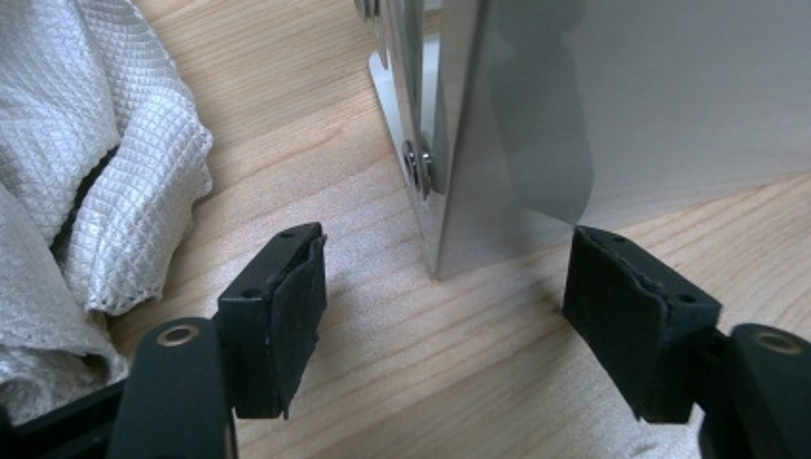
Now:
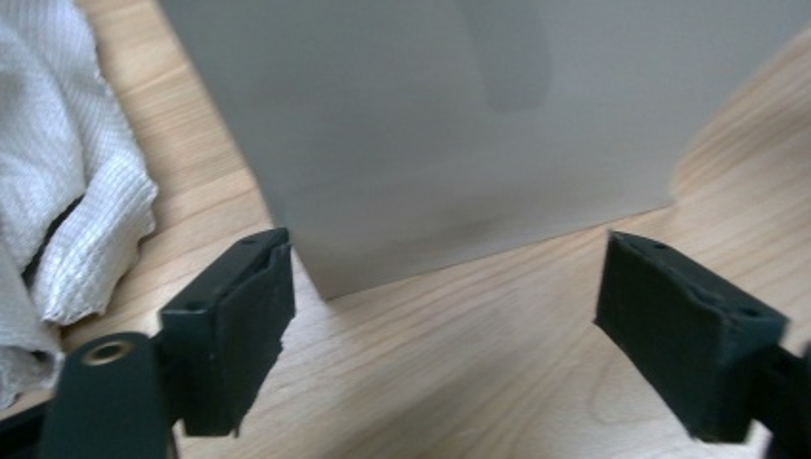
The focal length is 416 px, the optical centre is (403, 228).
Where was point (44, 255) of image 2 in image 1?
[77, 222]
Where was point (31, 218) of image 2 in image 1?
[56, 175]
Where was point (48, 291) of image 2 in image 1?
[90, 270]
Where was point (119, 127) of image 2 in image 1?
[154, 61]
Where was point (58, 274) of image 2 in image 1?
[101, 248]
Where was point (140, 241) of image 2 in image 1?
[195, 205]
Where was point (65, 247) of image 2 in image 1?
[105, 212]
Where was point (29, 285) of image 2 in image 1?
[61, 262]
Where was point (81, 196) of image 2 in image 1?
[115, 146]
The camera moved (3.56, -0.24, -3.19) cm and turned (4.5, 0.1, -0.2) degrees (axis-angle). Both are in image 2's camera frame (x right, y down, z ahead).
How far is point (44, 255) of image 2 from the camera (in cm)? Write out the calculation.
Same point in image 1: (77, 222)
Lens distortion: small
With the camera's turn undone = (77, 222) rotated by (-4.5, -0.1, 0.2) degrees = (75, 254)
Shift in x = 75 - 44 = 31 px
Pixels from centre = 75 - 403 = -328 px
Depth = (focal length * move right - pixels from centre * move ahead) / shift = (416 * 3.56 - (-328) * (-3.19)) / 31 = (1480.96 - 1046.32) / 31 = 434.64 / 31 = 14.0 cm
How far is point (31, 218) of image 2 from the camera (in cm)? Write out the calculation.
Same point in image 1: (56, 175)
Lens distortion: small
With the camera's turn undone = (56, 175) rotated by (-4.5, -0.1, 0.2) degrees = (57, 207)
Shift in x = 57 - 31 = 26 px
Pixels from centre = 57 - 403 = -346 px
Depth = (focal length * move right - pixels from centre * move ahead) / shift = (416 * 3.56 - (-346) * (-3.19)) / 26 = (1480.96 - 1103.74) / 26 = 377.22 / 26 = 14.5 cm
